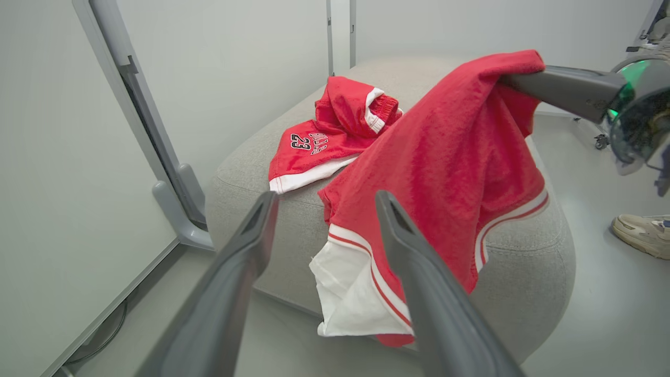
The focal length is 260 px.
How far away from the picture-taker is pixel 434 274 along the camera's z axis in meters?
0.066

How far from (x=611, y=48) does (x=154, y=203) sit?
1609 mm

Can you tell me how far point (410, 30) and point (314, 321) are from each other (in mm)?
1243

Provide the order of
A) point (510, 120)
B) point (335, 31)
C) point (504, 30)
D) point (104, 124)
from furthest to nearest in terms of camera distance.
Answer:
1. point (335, 31)
2. point (504, 30)
3. point (104, 124)
4. point (510, 120)

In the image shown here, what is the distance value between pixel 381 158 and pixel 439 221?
0.216ft

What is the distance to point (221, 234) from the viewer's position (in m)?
0.435

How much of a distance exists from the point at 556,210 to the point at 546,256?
0.076m

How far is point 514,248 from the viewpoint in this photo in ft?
0.891

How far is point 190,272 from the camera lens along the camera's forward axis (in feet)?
2.197

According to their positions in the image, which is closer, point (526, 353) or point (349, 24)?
point (526, 353)

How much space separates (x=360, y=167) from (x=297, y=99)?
987 millimetres

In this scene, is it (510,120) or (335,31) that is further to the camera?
(335,31)

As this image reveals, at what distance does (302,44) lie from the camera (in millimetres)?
1083

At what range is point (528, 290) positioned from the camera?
0.265m

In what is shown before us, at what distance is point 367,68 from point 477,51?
60.8cm

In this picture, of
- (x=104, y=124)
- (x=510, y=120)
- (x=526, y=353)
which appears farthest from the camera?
(x=104, y=124)

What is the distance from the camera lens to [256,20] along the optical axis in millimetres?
794

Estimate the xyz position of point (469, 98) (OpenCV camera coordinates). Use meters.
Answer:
(0.086, -0.052, 0.160)

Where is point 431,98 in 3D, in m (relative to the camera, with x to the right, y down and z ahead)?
(0.068, -0.057, 0.176)

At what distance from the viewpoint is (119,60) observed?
1.541 ft

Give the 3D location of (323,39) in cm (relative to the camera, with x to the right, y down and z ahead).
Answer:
(-4.9, -70.3, 125.5)

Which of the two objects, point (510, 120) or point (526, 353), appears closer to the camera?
point (510, 120)

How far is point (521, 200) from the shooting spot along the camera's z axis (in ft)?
0.590
